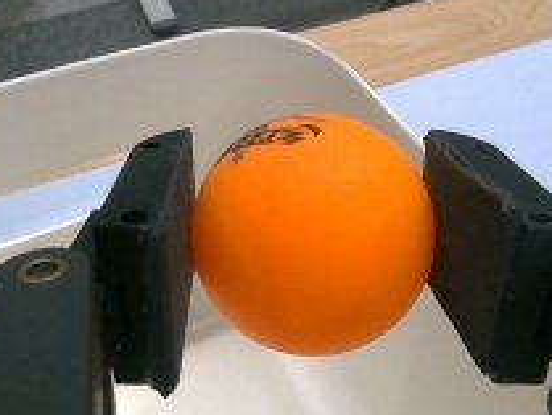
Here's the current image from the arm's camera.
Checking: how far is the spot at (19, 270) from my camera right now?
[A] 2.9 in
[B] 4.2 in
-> A
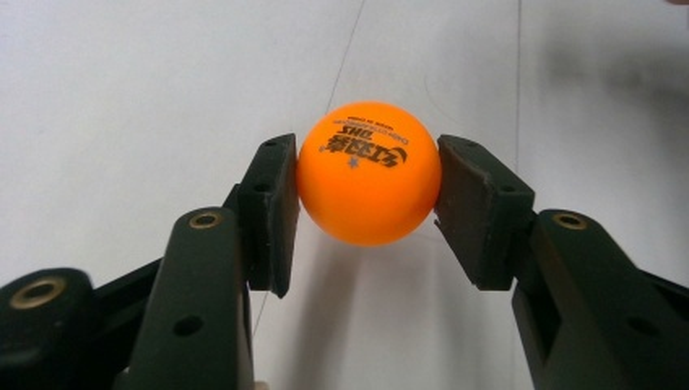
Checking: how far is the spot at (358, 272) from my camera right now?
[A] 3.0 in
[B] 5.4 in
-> B
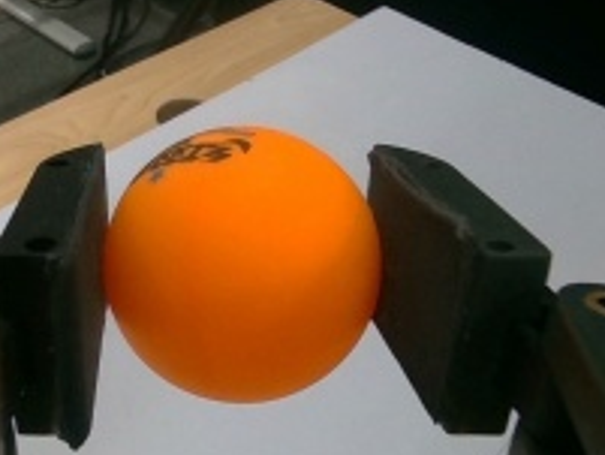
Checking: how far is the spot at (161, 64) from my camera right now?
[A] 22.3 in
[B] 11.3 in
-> A
